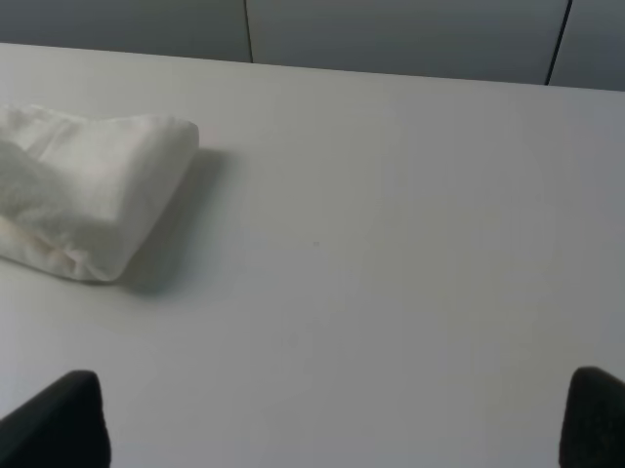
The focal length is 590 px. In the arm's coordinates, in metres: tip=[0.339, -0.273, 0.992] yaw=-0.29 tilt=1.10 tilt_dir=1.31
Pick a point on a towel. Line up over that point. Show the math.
Towel: pixel (84, 189)
Where the gripper would land: below the picture
Offset right in the picture: about -0.182 m
Offset up in the picture: about 0.277 m
Picture right, in the arm's axes = (cos(yaw), sin(yaw)) = (cos(-0.29), sin(-0.29)) = (0.958, -0.286)
Picture up, in the arm's axes = (-sin(yaw), cos(yaw)) = (0.286, 0.958)
Move = offset right * picture right + offset up * picture up = -0.182 * (0.958, -0.286) + 0.277 * (0.286, 0.958) = (-0.095, 0.317) m
Target = tip + move = (0.339, -0.273) + (-0.095, 0.317) = (0.244, 0.044) m
Distance to move = sqrt((-0.095)^2 + 0.317^2) = 0.331 m
Lined up to begin with (within 0.02 m)? 0.331 >= 0.02, so no
